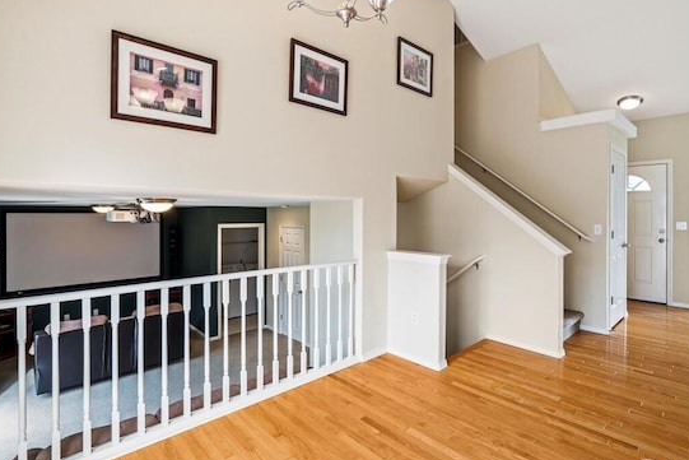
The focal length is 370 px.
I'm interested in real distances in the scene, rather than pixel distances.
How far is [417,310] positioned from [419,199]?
1.55m

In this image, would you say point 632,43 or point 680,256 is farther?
point 680,256

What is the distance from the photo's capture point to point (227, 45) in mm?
2315

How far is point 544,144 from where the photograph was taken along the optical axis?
429 centimetres

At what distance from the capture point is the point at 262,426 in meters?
2.32

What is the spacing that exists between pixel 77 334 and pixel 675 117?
844 centimetres

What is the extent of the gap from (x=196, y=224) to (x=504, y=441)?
630 cm

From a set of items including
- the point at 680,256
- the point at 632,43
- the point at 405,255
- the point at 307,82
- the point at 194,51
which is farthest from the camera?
the point at 680,256

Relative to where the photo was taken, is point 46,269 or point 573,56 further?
point 46,269

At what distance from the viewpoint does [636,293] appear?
541 cm

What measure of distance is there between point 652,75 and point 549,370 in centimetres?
379

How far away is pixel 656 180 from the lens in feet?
16.8

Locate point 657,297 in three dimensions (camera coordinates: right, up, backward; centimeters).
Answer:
(446, -95, -521)

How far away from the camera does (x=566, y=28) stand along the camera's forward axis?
155 inches

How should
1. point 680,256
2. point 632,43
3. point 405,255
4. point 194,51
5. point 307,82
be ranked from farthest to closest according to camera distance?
1. point 680,256
2. point 632,43
3. point 405,255
4. point 307,82
5. point 194,51

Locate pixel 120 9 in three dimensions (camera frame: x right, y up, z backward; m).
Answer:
(-1.17, 1.16, -1.92)

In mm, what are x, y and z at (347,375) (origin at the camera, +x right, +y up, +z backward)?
(22, -1161, -3002)

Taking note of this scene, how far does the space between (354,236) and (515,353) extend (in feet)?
6.06

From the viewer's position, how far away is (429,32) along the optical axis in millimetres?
3655

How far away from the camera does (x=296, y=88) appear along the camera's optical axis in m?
2.64

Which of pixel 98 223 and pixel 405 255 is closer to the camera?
pixel 405 255

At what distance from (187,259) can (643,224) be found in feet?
25.0

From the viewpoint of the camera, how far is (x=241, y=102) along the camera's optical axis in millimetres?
2402
